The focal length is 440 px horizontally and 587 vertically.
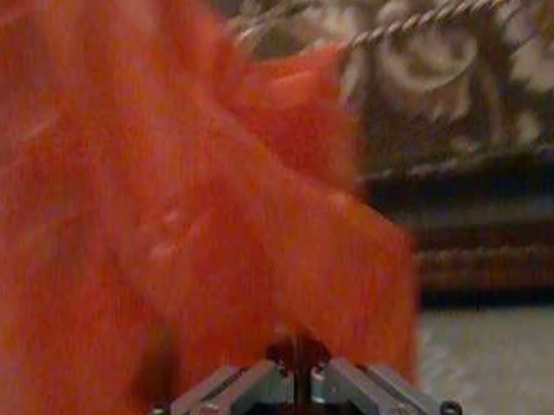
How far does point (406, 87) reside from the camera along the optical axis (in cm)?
65.0

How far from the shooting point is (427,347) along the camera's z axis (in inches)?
31.49

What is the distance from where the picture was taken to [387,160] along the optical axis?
674 mm

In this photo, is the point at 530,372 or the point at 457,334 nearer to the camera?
the point at 530,372

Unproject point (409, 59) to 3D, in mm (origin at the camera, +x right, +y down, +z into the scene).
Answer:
(194, -163, 645)

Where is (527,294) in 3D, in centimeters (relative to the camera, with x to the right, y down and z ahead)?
(47.8, 12.4, 83.6)

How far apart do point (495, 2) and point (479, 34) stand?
0.04 metres

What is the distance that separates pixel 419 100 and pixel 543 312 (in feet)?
1.33

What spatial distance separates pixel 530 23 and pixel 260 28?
415 mm

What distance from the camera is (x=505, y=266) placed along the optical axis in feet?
2.45

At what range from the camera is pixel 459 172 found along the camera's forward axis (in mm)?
657

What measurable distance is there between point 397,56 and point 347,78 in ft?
0.25

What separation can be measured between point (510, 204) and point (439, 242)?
122 millimetres

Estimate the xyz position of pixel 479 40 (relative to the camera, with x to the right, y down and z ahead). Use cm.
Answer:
(28.3, -17.5, 61.3)

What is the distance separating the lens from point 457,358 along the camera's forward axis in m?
0.76

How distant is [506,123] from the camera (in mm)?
613

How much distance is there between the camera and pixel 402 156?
2.182ft

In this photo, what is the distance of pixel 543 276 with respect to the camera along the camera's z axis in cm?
73.4

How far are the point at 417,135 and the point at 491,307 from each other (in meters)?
0.35
